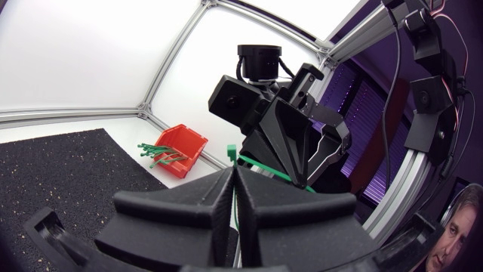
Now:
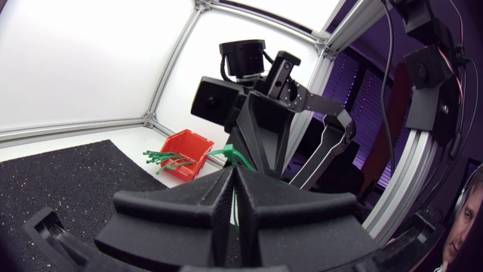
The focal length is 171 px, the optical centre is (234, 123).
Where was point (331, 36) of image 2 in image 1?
[334, 47]
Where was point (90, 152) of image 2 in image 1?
[84, 140]
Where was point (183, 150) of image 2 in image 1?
[176, 145]
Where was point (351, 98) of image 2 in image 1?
[344, 107]
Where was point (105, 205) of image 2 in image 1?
[97, 198]
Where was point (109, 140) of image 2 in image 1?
[102, 129]
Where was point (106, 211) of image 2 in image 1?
[98, 204]
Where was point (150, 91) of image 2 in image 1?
[147, 82]
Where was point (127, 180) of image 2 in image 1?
[120, 172]
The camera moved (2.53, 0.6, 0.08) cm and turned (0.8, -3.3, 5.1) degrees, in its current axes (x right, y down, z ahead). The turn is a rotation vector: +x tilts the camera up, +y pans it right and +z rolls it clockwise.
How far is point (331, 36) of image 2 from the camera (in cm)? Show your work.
Match in image 1: (334, 47)
Lens distortion: too large to triangulate
Depth by eye ~ 56.9 cm
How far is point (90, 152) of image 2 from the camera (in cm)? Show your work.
Match in image 1: (84, 140)
Lens distortion: too large to triangulate
Depth by eye ~ 39.7 cm
